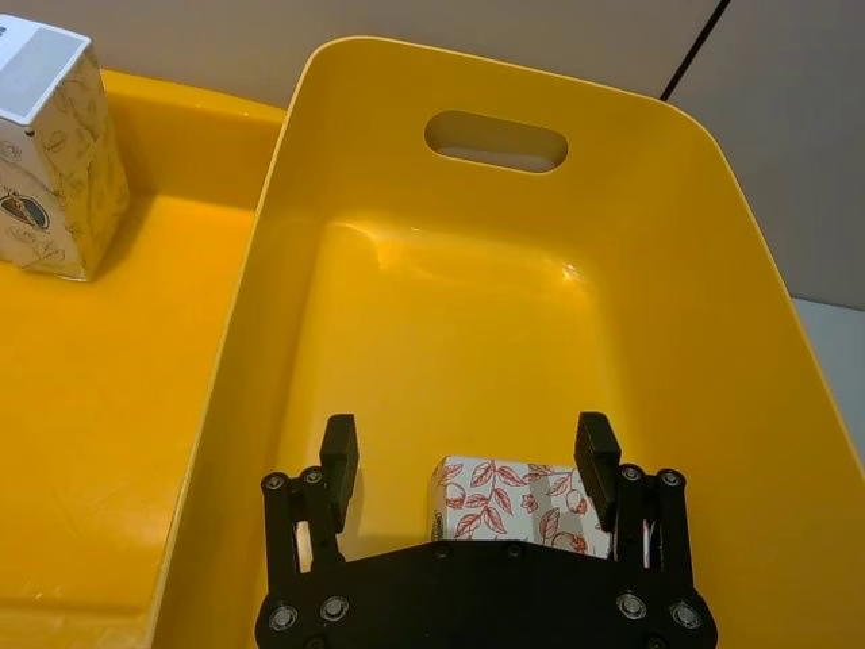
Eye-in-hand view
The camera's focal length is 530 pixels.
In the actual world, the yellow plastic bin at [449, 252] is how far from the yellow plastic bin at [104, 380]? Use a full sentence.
The yellow plastic bin at [104, 380] lies at a distance from the yellow plastic bin at [449, 252] of about 20.0 centimeters.

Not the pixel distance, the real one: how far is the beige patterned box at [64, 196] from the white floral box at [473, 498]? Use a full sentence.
The estimated distance from the white floral box at [473, 498] to the beige patterned box at [64, 196] is 21.9 centimeters.

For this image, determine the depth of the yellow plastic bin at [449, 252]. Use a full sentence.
The distance from the camera to the yellow plastic bin at [449, 252] is 33.7 centimeters.

